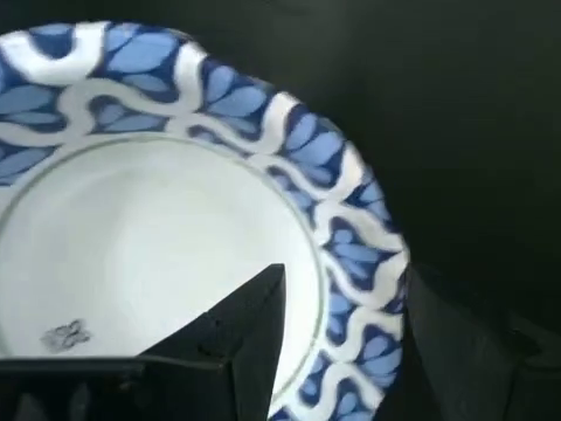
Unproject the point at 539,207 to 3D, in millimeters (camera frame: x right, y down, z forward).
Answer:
(149, -2, 205)

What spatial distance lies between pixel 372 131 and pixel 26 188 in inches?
6.14

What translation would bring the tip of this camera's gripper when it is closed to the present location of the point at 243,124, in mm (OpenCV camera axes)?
(-34, -54, 44)

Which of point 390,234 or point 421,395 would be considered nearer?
point 390,234

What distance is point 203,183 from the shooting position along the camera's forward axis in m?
0.173

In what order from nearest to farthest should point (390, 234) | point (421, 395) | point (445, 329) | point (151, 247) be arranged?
point (445, 329) → point (390, 234) → point (151, 247) → point (421, 395)

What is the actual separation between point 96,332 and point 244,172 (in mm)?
102

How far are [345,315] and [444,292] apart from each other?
9.1cm

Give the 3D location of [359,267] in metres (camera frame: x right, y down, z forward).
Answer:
(0.034, 0.024, 0.160)

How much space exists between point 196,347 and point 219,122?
0.360 ft

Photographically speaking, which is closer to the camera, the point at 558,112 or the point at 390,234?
the point at 390,234

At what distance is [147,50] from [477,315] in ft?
0.424

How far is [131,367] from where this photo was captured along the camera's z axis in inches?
1.42

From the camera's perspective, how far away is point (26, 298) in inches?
6.79

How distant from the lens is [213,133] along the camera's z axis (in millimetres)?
160

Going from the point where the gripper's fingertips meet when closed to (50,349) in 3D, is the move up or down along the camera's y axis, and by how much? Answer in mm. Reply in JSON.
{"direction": "down", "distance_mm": 42}

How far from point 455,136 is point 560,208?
8.1 centimetres

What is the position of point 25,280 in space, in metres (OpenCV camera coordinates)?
(-0.109, 0.030, 0.171)

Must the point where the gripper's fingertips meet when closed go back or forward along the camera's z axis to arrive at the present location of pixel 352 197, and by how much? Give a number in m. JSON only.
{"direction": "forward", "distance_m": 0.043}

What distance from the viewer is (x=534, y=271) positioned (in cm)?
21.4

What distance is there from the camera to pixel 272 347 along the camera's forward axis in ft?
0.285

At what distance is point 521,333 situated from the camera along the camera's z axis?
0.204 ft

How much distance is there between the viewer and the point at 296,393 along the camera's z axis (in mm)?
177

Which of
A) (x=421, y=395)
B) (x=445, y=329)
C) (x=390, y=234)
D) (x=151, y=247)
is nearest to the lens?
(x=445, y=329)

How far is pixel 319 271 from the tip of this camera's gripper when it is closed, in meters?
0.065

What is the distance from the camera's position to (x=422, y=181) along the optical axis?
0.644 feet

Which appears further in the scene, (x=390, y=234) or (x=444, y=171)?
(x=444, y=171)
